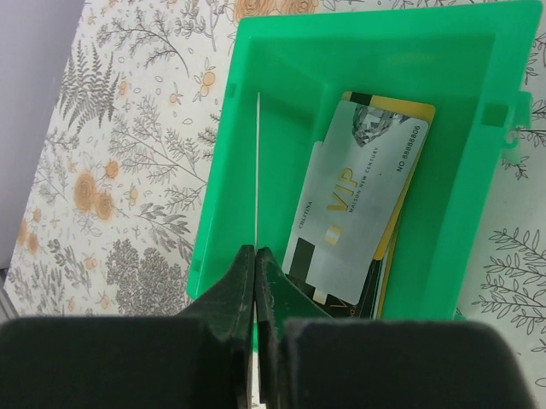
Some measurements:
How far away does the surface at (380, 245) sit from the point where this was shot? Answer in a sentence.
In camera coordinates, the surface at (380, 245) has a depth of 0.201 meters.
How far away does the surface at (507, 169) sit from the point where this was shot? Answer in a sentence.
In camera coordinates, the surface at (507, 169) has a depth of 0.182 meters.
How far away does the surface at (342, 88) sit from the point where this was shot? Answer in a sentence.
In camera coordinates, the surface at (342, 88) has a depth of 0.217 meters.
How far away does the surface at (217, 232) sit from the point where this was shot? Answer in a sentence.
In camera coordinates, the surface at (217, 232) has a depth of 0.187 meters.
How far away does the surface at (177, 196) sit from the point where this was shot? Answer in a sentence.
In camera coordinates, the surface at (177, 196) has a depth of 0.309 meters.
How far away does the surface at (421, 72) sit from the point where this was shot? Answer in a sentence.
In camera coordinates, the surface at (421, 72) has a depth of 0.162 meters.
